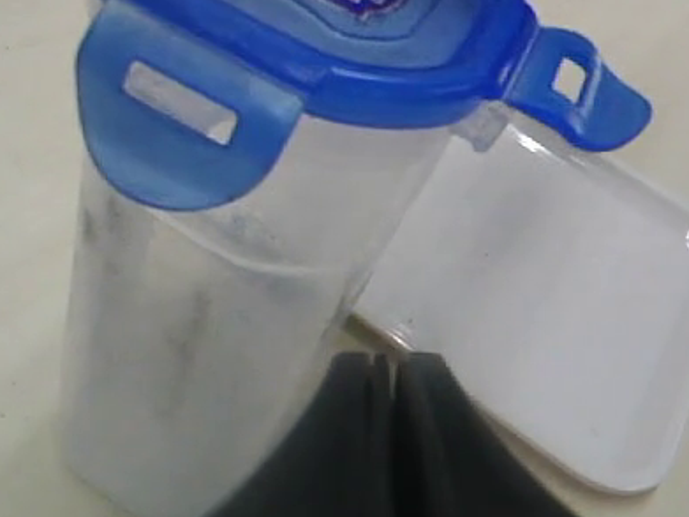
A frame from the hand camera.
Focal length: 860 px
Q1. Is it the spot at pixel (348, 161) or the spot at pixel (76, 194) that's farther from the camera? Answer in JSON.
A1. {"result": "spot at pixel (76, 194)"}

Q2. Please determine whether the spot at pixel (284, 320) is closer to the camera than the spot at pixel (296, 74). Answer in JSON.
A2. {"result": false}

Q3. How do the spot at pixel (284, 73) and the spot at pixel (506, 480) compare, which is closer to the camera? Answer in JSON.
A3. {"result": "spot at pixel (506, 480)"}

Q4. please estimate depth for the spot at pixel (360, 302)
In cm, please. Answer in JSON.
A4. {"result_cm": 34.5}

